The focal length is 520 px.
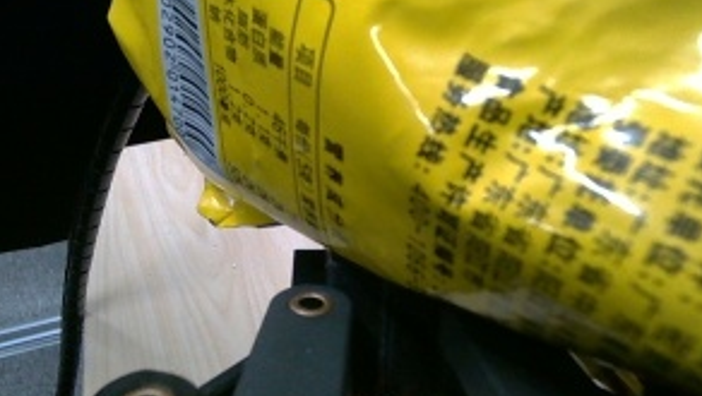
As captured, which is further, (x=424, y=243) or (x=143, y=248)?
(x=143, y=248)

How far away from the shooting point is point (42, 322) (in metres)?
1.09

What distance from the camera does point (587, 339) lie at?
0.07 m

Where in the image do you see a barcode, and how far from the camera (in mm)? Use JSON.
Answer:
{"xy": [188, 73], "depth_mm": 86}

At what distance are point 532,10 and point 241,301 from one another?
236 mm

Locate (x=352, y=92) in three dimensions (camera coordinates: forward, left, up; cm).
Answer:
(6.8, 0.0, 1.4)

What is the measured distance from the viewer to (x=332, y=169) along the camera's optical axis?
76 millimetres

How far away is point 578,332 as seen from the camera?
6.6cm

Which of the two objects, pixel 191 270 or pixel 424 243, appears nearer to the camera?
pixel 424 243

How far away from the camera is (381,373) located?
8.4cm

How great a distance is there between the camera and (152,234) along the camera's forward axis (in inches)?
12.59

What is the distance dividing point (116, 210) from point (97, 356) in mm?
128

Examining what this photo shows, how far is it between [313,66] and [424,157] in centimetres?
2.0

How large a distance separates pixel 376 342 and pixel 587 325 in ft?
0.11

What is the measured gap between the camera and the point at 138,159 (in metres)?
0.40

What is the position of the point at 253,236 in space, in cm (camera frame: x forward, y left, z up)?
(31.6, 6.0, -2.3)

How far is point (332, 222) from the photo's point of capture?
0.271 feet

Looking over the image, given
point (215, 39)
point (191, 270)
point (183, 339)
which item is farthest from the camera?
point (191, 270)

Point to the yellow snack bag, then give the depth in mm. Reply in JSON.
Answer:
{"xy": [554, 94], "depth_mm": 61}
